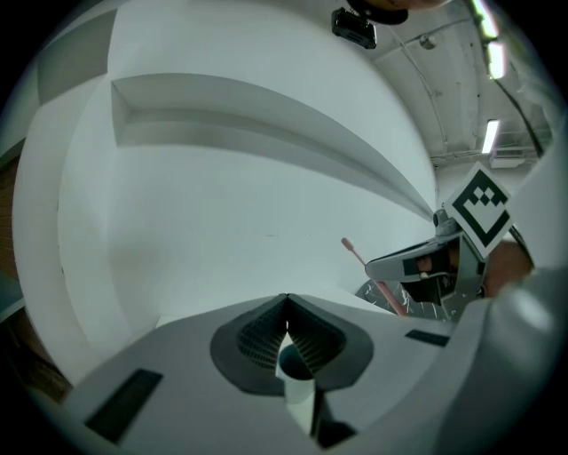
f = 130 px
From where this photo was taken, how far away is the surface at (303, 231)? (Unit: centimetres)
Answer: ~55.4 cm.
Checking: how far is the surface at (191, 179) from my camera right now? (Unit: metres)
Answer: ~0.351 m.
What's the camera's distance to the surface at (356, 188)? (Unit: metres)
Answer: ~0.705 m.
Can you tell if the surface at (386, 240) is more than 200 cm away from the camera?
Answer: No.
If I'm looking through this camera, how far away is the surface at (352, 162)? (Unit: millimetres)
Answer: ~683 mm.
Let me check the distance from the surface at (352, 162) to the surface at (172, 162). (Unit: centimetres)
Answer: ~84.6 cm.
